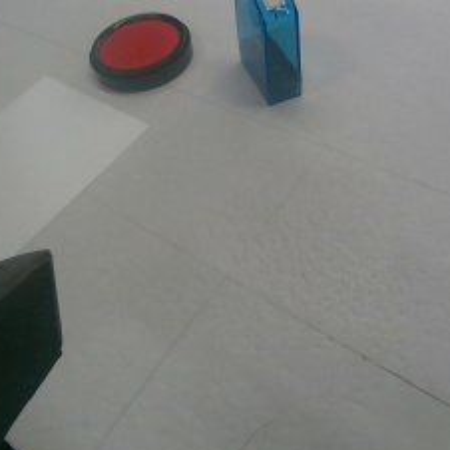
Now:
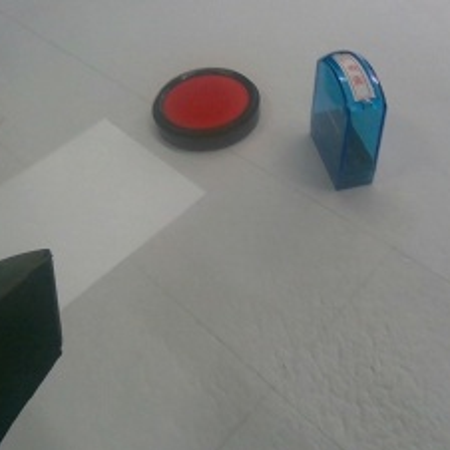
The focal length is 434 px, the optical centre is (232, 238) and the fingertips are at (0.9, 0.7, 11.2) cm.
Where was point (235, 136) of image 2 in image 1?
[172, 72]
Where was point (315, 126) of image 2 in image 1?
[243, 51]
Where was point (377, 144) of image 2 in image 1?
[297, 52]
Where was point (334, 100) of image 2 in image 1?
[253, 18]
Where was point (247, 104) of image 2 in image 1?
[179, 41]
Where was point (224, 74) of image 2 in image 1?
[153, 18]
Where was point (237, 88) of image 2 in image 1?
[168, 28]
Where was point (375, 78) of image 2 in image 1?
out of view
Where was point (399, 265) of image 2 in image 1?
[331, 159]
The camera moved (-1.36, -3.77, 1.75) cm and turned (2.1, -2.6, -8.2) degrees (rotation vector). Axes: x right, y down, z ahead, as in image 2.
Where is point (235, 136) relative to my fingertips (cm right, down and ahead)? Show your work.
Match in image 1: (172, 72)
Lens distortion: small
Corrected for the turn = (172, 72) rotated by (-2.1, 2.6, 8.2) degrees = (215, 85)
Parallax in y = 85 - 136 = -51 px
Pixels from centre = 85 - 238 = -153 px
Depth = (focal length * move down - pixels from centre * move ahead) / parallax = (434 * (-3.77) - (-153) * 1.75) / (-51) = (-1636.18 - (-267.75)) / (-51) = -1368.43 / (-51) = 26.8 cm
Right of the camera = (x - centre x) * depth / focal length = (235 - 232) * 26.8 / 434 = 0.2 cm
Down from the camera = (y - centre y) * depth / focal length = (136 - 238) * 26.8 / 434 = -6.3 cm
Offset = (right, down, depth) - fingertips = (0.2, -6.3, 26.8) - (0.9, 0.7, 11.2) = (-0.7, -7.0, 15.6) cm
Between the fingers? no
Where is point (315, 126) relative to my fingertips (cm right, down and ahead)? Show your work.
Match in image 1: (243, 51)
Lens distortion: small
Corrected for the turn = (243, 51) rotated by (-2.1, 2.6, 8.2) degrees = (288, 74)
Parallax in y = 74 - 126 = -52 px
Pixels from centre = 74 - 238 = -164 px
Depth = (focal length * move down - pixels from centre * move ahead) / parallax = (434 * (-3.77) - (-164) * 1.75) / (-52) = (-1636.18 - (-287)) / (-52) = -1349.18 / (-52) = 25.9 cm
Right of the camera = (x - centre x) * depth / focal length = (315 - 232) * 25.9 / 434 = 5.0 cm
Down from the camera = (y - centre y) * depth / focal length = (126 - 238) * 25.9 / 434 = -6.7 cm
Offset = (right, down, depth) - fingertips = (5.0, -6.7, 25.9) - (0.9, 0.7, 11.2) = (4.1, -7.4, 14.7) cm
Between the fingers? no
